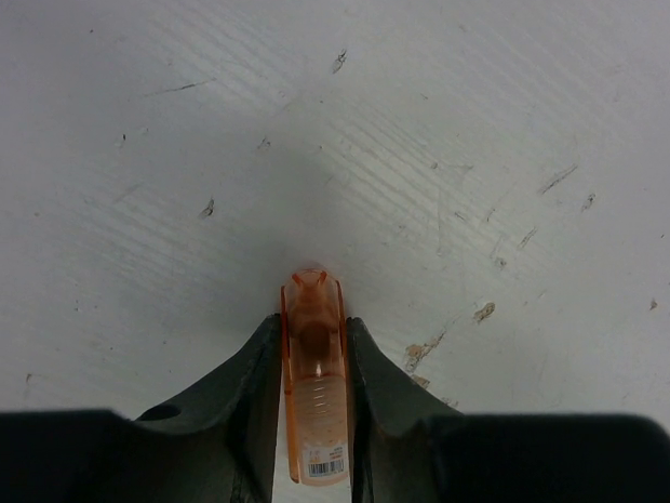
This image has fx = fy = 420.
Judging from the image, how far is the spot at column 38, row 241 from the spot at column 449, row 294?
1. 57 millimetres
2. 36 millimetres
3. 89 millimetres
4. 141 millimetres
4
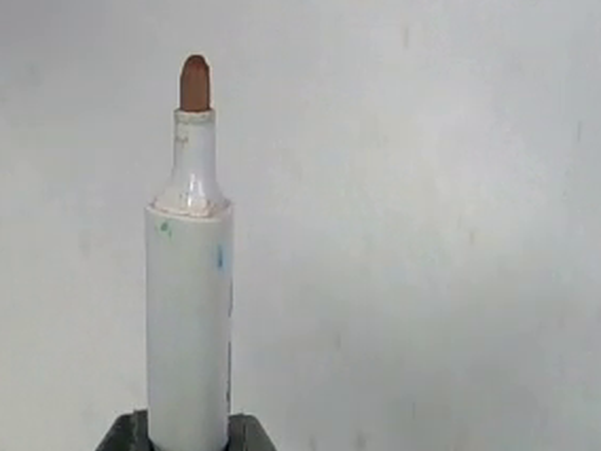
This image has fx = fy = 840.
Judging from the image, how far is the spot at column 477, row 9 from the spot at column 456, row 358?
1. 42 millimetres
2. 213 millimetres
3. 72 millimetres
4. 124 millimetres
4
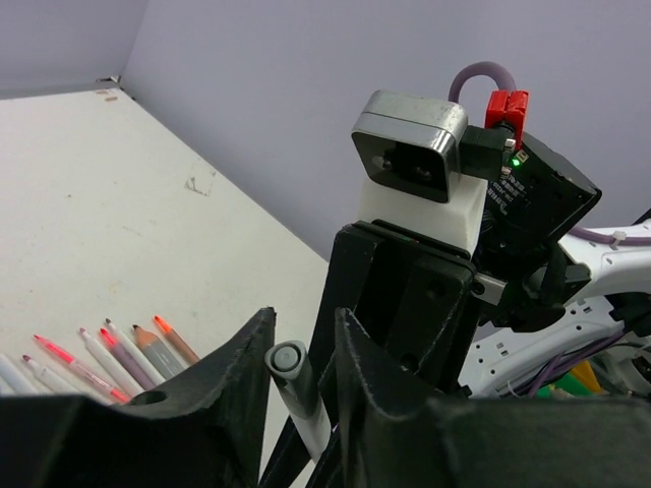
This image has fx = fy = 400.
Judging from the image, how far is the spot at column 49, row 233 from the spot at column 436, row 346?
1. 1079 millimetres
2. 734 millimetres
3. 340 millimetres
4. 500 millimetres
4
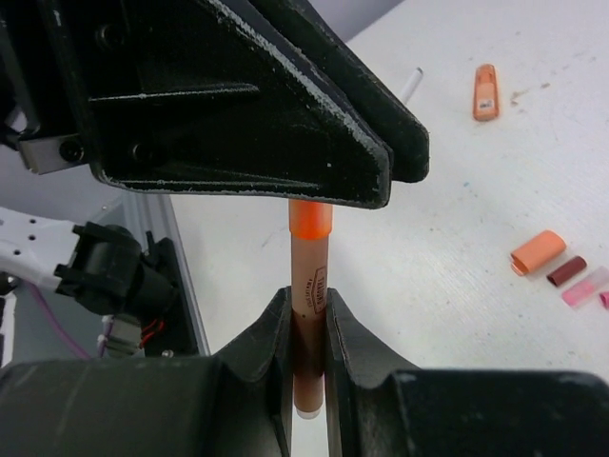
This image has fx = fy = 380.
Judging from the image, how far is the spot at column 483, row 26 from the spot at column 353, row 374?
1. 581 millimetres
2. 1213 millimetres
1
